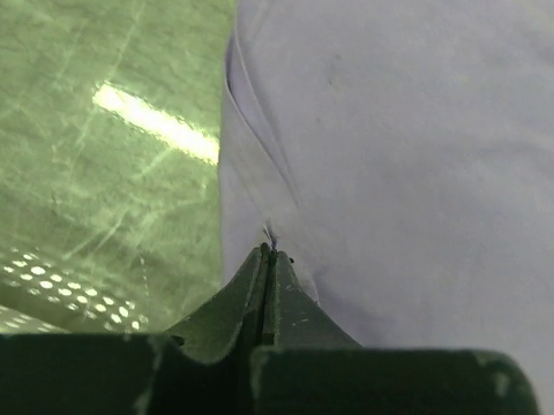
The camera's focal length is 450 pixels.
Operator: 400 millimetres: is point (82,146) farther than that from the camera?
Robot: no
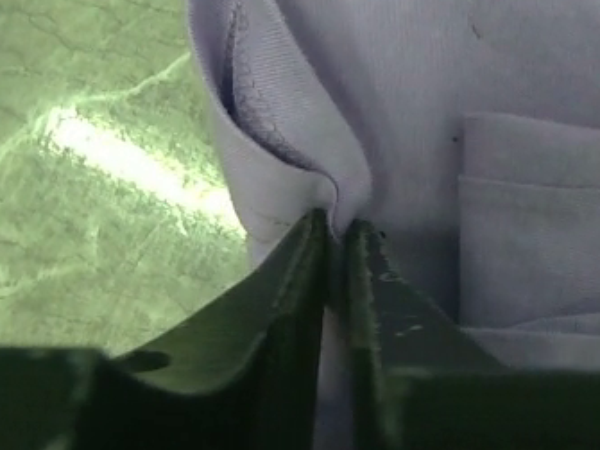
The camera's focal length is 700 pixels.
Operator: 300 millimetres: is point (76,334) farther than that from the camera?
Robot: no
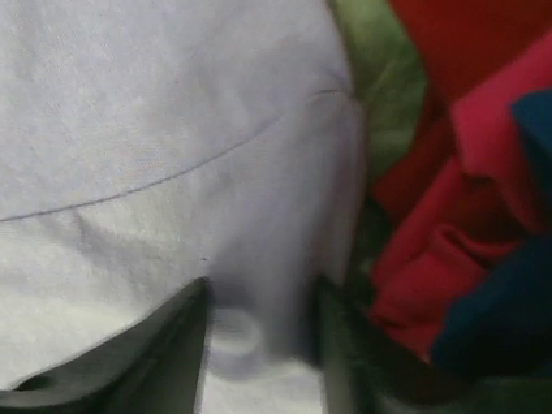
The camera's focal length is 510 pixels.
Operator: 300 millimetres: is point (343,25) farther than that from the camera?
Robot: no
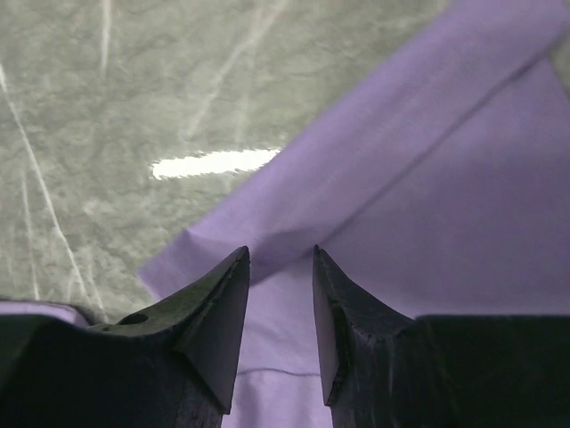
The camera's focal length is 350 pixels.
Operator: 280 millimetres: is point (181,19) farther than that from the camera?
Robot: no
